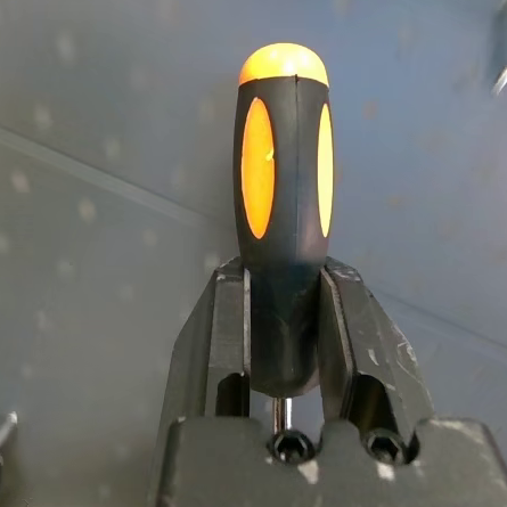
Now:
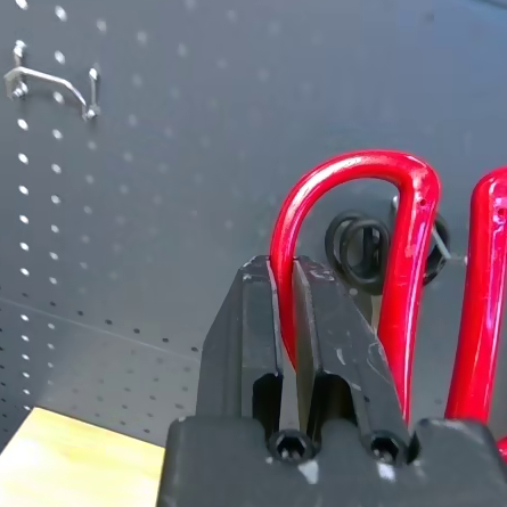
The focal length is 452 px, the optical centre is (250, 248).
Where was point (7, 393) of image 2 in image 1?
out of view
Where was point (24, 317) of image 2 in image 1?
out of view
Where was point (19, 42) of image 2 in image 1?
out of view
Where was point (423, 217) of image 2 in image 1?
moved
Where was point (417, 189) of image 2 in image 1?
moved
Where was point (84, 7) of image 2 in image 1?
out of view
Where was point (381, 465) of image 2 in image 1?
on the gripper
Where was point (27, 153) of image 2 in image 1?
out of view
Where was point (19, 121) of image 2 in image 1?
out of view
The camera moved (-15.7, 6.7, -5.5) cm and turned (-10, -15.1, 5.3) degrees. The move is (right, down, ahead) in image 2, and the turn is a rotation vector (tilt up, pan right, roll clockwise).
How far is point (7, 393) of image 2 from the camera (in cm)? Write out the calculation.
Match in image 1: out of view, so can't triangulate
Estimated depth ≈ 42.8 cm
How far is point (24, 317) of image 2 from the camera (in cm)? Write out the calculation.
Match in image 1: out of view, so can't triangulate
Estimated depth ≈ 37.7 cm
